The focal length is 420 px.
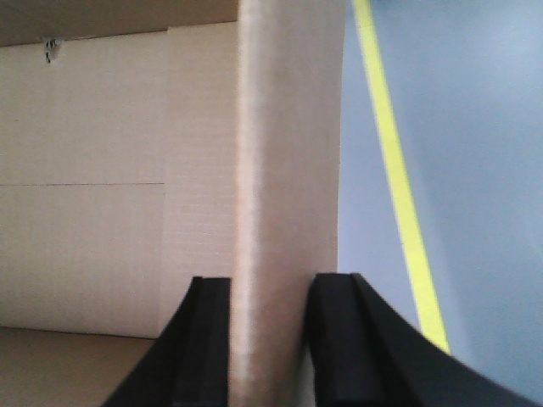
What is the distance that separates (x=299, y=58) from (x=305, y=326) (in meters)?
0.07

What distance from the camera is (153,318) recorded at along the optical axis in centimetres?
33.8

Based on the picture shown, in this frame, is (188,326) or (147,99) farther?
(147,99)

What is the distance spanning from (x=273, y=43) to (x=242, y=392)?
0.227 ft

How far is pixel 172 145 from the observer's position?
1.120ft

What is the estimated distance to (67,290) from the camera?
353mm

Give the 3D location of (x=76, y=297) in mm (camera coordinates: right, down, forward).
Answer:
(-161, 89, 352)

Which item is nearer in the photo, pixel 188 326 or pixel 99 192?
pixel 188 326

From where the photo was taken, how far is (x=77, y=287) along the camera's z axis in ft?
1.15

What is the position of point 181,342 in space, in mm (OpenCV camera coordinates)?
(-18, 30, 85)

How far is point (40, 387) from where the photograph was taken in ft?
0.84

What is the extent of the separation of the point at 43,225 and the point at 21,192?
4.0cm

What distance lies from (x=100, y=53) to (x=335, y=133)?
0.904 ft

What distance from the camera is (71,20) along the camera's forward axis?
1.118 feet

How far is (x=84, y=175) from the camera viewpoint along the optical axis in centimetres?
36.4

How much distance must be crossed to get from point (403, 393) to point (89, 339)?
13.14 inches

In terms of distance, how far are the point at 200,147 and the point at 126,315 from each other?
0.15m

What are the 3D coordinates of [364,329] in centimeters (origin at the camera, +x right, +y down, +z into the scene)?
(1.9, 3.0, 9.0)

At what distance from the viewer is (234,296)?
0.09 meters

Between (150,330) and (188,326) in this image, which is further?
(150,330)

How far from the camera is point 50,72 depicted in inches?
14.90
